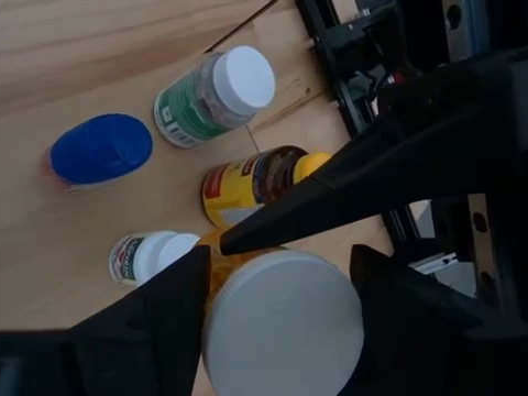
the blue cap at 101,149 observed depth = 9 in
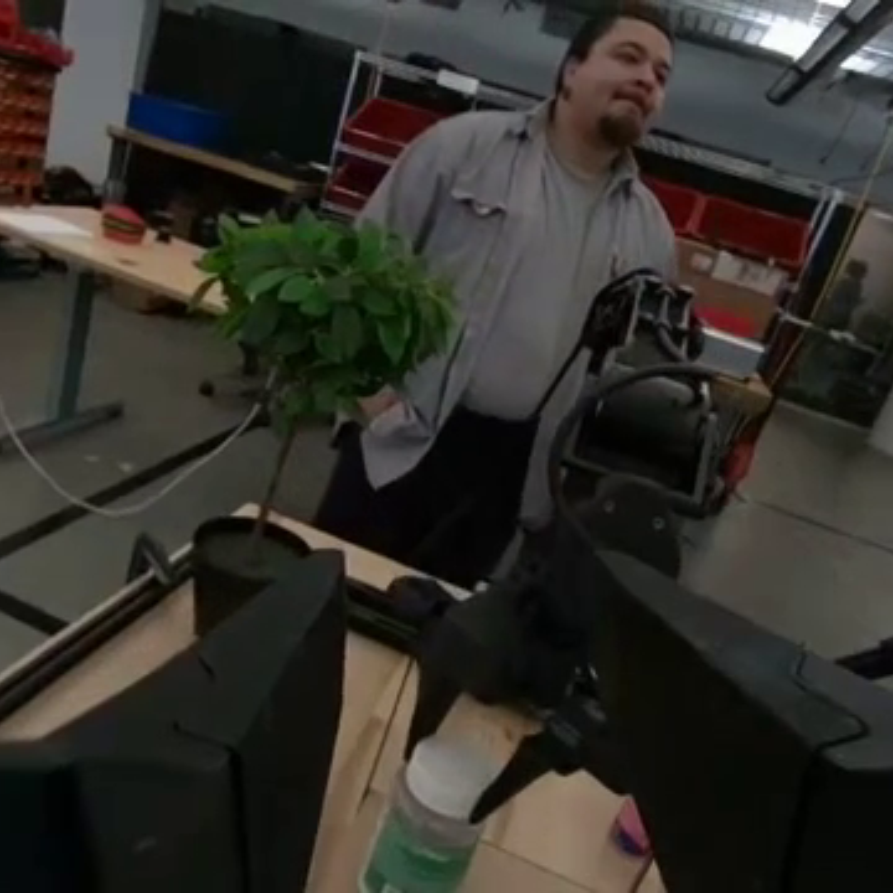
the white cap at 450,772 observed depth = 19 in
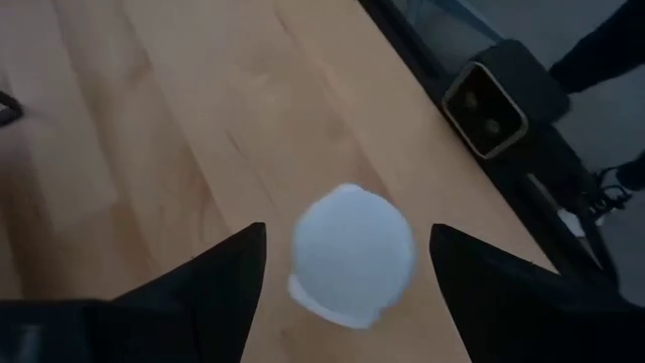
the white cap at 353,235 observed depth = 4 in
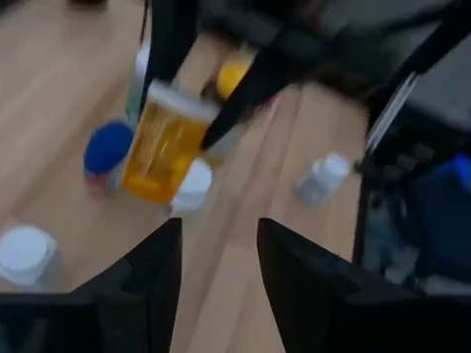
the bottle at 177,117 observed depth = 7 in
